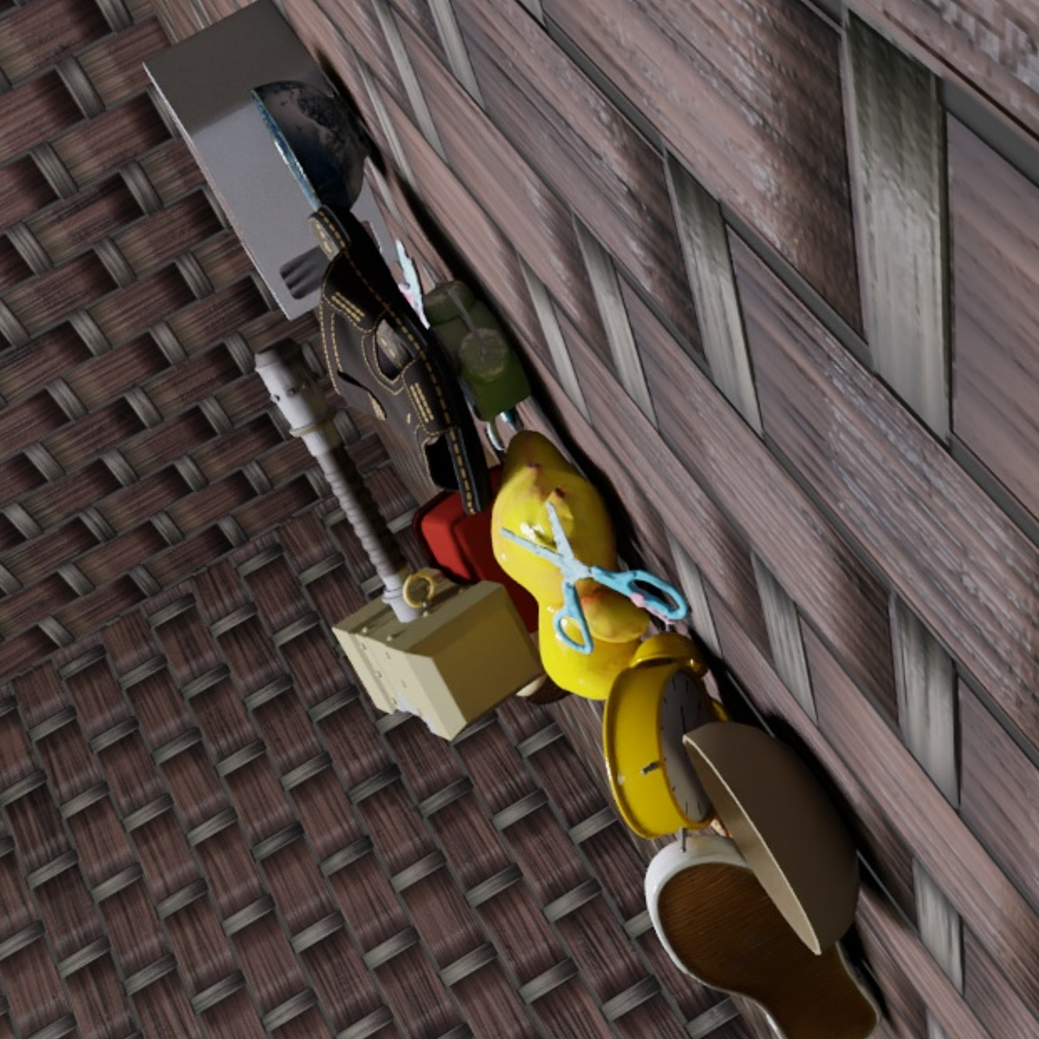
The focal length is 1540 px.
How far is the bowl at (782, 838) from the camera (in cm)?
92.3
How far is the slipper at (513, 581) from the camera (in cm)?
151.5
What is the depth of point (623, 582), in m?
1.005
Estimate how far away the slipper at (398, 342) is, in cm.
109.6
